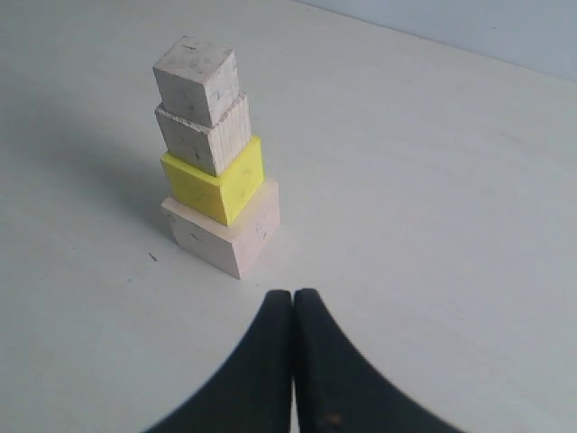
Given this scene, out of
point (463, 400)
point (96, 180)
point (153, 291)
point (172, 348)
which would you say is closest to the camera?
point (463, 400)

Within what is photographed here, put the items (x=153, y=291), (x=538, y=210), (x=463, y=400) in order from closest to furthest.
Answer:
1. (x=463, y=400)
2. (x=153, y=291)
3. (x=538, y=210)

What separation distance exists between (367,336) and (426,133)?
275mm

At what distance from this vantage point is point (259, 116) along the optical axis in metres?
0.588

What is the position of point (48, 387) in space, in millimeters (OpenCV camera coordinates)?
(-214, 169, 402)

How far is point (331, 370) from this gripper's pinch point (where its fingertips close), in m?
0.045

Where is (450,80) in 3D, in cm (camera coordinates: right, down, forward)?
(22.4, -16.3, 61.4)

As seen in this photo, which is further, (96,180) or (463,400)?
(96,180)

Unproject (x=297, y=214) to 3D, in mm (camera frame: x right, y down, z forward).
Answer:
(11, 17, 498)

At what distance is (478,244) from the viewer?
46.8 cm

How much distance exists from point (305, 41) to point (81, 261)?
44.1cm

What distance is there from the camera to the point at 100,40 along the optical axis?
0.696 m

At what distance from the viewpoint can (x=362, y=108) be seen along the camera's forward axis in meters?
0.589

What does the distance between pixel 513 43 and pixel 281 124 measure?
13.14 inches

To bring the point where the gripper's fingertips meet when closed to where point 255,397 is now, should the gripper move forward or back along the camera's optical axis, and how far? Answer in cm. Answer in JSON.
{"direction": "back", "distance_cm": 5.2}

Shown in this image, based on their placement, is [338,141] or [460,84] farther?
[460,84]

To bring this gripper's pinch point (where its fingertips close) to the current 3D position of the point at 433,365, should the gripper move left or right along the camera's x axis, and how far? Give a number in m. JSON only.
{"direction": "right", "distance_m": 0.129}

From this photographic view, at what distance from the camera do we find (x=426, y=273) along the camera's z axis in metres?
0.451

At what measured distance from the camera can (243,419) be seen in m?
0.062

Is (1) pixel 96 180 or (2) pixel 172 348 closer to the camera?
(2) pixel 172 348

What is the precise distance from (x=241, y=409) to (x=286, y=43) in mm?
665

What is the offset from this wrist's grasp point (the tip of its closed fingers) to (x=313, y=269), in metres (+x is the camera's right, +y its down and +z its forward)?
(0.025, 0.038, 0.338)

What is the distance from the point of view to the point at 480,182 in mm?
514

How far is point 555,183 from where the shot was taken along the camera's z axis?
0.509 m

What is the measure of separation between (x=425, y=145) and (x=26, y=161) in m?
0.495

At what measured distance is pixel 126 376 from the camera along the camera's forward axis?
1.329 feet

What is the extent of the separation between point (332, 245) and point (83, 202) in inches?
11.49
